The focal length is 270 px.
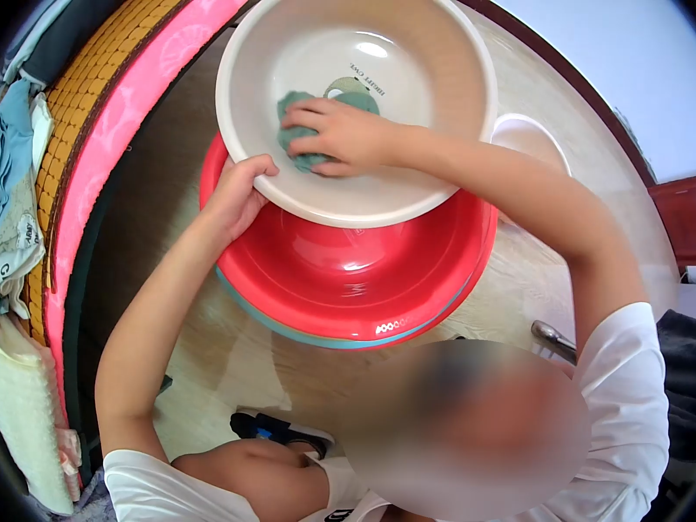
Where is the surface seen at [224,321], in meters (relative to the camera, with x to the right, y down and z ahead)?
(-0.325, 0.159, 0.639)

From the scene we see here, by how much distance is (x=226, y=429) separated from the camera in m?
0.57

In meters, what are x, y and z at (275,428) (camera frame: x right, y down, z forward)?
(-0.192, 0.438, 0.580)

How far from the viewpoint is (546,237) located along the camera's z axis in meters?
0.21

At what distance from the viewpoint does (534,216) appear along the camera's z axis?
215 millimetres

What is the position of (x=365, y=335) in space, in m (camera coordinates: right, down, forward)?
(0.021, 0.092, 0.323)

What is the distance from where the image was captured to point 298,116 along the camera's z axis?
31.1cm

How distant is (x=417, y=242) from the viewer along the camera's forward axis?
47.7cm

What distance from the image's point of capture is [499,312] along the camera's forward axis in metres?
0.66

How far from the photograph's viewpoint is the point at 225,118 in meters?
0.25

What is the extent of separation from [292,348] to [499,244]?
625mm

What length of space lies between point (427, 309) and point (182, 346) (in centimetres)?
64.3

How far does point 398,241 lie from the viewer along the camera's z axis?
1.615ft

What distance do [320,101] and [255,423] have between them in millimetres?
718

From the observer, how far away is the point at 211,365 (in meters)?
0.60
